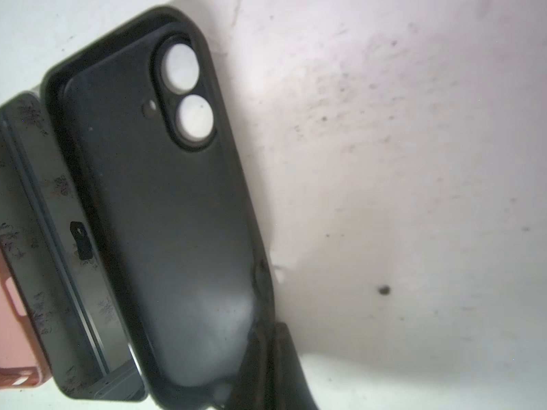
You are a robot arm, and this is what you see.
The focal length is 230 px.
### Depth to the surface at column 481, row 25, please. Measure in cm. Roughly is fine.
7 cm.

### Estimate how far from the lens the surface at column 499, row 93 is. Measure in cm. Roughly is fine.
It's roughly 7 cm from the lens.

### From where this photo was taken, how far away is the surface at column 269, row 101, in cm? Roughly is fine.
The camera is 8 cm from the surface at column 269, row 101.

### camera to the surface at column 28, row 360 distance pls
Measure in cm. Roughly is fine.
About 13 cm from the camera.

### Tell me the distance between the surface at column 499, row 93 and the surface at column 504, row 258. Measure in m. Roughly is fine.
Around 0.05 m.

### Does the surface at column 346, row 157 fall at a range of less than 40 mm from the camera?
No

